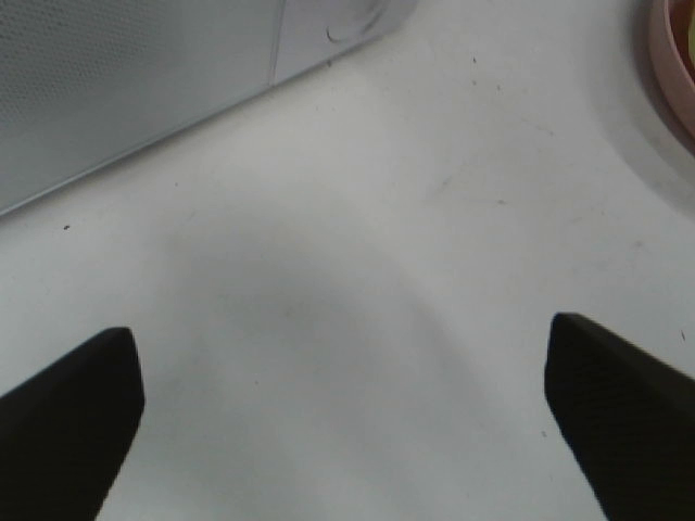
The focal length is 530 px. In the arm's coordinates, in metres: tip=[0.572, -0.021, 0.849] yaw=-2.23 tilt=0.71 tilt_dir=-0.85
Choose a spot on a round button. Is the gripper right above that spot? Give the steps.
Round button: at (351, 27)
Going straight down, the gripper lands at: (293, 397)
Gap right in the image ≈ 0.019 m
Gap up in the image ≈ 0.178 m
Image right, in the arm's axes = (cos(yaw), sin(yaw)) = (cos(-2.23), sin(-2.23)) = (-0.612, -0.790)
Image up, in the arm's axes = (-sin(yaw), cos(yaw)) = (0.790, -0.612)
Move = gap right × image right + gap up × image up = 0.019 × (-0.612, -0.790) + 0.178 × (0.790, -0.612) = (0.129, -0.124) m
Target = tip + move = (0.572, -0.021) + (0.129, -0.124) = (0.701, -0.145) m
Distance to move = √(0.129² + (-0.124)²) = 0.179 m
Lined up (within 0.02 m)? 0.179 ≥ 0.02, so no
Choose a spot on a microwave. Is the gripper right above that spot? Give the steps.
Microwave: at (104, 76)
Going straight down, the gripper lands at: (293, 397)
Gap right in the image ≈ -0.079 m
Gap up in the image ≈ 0.107 m
Image right, in the arm's axes = (cos(yaw), sin(yaw)) = (cos(-2.23), sin(-2.23)) = (-0.612, -0.790)
Image up, in the arm's axes = (-sin(yaw), cos(yaw)) = (0.790, -0.612)
Move = gap right × image right + gap up × image up = -0.079 × (-0.612, -0.790) + 0.107 × (0.790, -0.612) = (0.133, -0.003) m
Target = tip + move = (0.572, -0.021) + (0.133, -0.003) = (0.705, -0.024) m
Distance to move = √(0.133² + (-0.003)²) = 0.133 m
Lined up (within 0.02 m)? 0.133 ≥ 0.02, so no
